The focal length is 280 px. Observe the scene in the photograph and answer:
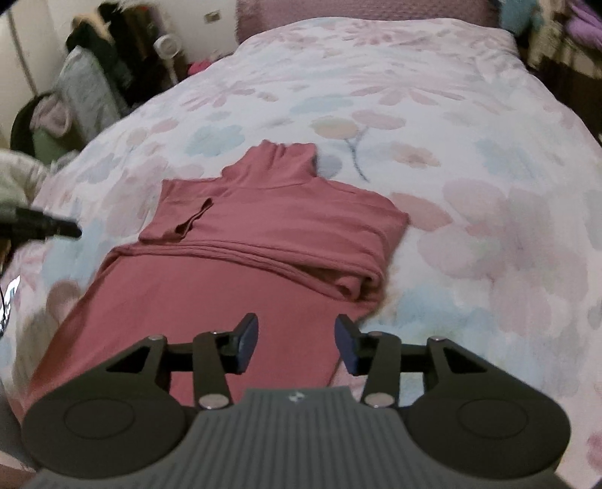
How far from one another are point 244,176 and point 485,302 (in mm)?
387

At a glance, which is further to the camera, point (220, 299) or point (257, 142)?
point (257, 142)

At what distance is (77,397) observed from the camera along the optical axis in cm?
4.7

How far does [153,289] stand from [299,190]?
0.758 ft

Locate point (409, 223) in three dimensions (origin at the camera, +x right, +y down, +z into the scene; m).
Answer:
(0.133, -0.039, 0.321)

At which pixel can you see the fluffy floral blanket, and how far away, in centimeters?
[489, 225], 29.3 centimeters

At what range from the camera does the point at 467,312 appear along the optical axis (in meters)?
0.237

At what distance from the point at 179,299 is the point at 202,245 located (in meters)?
0.082

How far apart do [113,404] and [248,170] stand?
0.439m

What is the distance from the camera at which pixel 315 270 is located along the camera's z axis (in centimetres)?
28.1

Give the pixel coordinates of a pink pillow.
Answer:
(358, 13)

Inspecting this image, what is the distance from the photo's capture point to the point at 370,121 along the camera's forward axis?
1.636 feet

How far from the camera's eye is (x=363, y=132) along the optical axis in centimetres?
47.3

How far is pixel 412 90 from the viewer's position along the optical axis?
593 mm

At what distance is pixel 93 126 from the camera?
1514mm

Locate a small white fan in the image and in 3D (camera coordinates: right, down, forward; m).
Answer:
[167,47], at (-1.126, -1.799, 1.755)

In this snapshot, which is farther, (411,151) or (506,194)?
(411,151)

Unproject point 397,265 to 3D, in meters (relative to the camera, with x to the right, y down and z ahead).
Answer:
(0.105, 0.011, 0.288)

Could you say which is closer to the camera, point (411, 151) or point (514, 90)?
point (411, 151)

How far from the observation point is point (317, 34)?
47.28 inches
